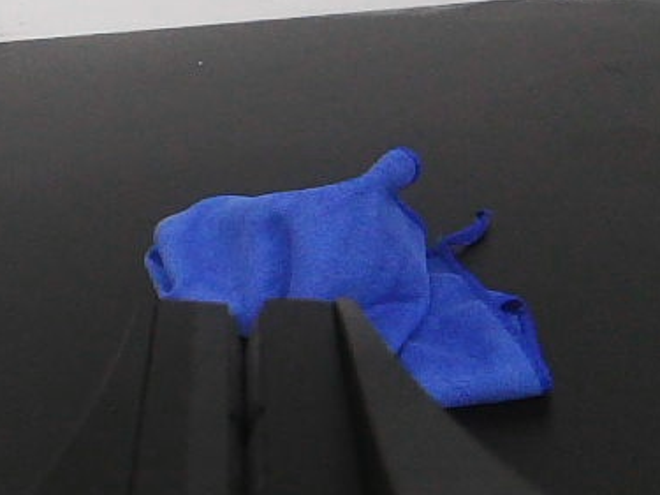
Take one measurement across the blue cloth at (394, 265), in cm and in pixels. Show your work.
True size ≈ 15.9 cm
Endpoints: (208, 199), (531, 315)
Apparent size = √((531 - 208)² + (315 - 199)²) = 343 px
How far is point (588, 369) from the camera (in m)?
0.381
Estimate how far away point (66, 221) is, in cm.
54.0
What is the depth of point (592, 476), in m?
0.327
